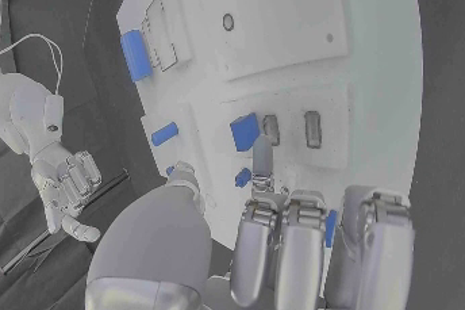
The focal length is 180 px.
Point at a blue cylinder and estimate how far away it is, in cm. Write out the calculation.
Pixel: (135, 54)
Endpoints: (129, 31), (143, 77)
Size in the image = √((143 - 129)² + (77 - 31)²) = 48 px
Physical size ≈ 5.6 cm
Depth = focal length · physical size / size in the image = 180 · 5.6 / 48 = 21.0 cm
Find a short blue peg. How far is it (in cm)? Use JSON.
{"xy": [246, 131], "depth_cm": 14.2}
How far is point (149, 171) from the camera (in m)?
0.447
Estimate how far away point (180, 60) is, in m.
0.173
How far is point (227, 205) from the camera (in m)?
0.244
